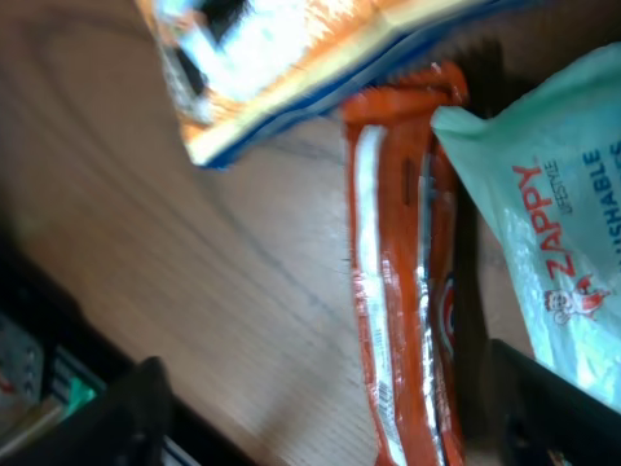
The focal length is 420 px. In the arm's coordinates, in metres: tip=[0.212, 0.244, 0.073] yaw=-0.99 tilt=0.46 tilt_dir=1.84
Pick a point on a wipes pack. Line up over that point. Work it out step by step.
Wipes pack: at (603, 246)
Where the gripper would land: (385, 288)
Error right in the image ≈ 0.059 m
Error up in the image ≈ 0.027 m
Image right, in the arm's axes = (cos(yaw), sin(yaw)) = (cos(-0.99), sin(-0.99)) = (0.549, -0.836)
Image up, in the arm's axes = (-sin(yaw), cos(yaw)) = (0.836, 0.549)
Move = error right * image right + error up * image up = 0.059 * (0.549, -0.836) + 0.027 * (0.836, 0.549) = (0.055, -0.035) m
Goal = tip + move = (0.212, 0.244) + (0.055, -0.035) = (0.267, 0.209) m
Length of the move = sqrt(0.055^2 + (-0.035)^2) = 0.065 m
Lined up to begin with (within 0.02 m)? 0.065 >= 0.02, so no
